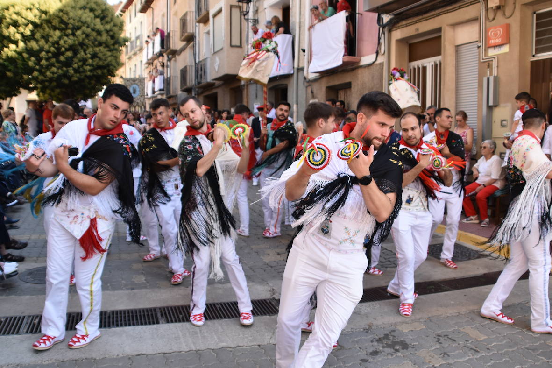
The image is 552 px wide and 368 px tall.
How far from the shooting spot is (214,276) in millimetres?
4271

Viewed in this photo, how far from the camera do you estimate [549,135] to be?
281 inches

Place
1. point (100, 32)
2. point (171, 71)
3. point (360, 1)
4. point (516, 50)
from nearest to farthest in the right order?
point (516, 50) → point (360, 1) → point (100, 32) → point (171, 71)

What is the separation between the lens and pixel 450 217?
19.8ft

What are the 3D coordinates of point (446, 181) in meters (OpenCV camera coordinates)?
(1.75, -0.02, 4.82)

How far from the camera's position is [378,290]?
5.09m

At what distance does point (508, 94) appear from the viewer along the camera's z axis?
8.46 metres

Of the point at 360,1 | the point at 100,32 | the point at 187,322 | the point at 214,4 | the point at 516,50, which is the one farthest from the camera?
the point at 214,4

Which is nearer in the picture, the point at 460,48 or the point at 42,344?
the point at 42,344

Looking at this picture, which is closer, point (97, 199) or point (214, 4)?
point (97, 199)

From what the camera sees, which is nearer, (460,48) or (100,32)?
(460,48)

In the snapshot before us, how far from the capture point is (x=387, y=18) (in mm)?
11674

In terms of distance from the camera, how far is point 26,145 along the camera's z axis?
11.8 feet

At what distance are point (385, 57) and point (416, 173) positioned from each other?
859 centimetres

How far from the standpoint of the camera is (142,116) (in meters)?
22.8

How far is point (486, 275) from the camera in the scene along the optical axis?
5.61 m

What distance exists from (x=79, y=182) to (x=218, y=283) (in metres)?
2.34

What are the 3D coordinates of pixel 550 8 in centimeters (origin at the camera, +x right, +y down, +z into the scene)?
(462, -295, 791)

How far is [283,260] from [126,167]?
2.99 meters

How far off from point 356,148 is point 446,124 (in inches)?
155

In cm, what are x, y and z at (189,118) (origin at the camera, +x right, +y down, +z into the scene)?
(-73, -56, 404)

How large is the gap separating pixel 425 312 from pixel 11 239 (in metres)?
5.42

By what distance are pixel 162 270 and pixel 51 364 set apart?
93.4 inches
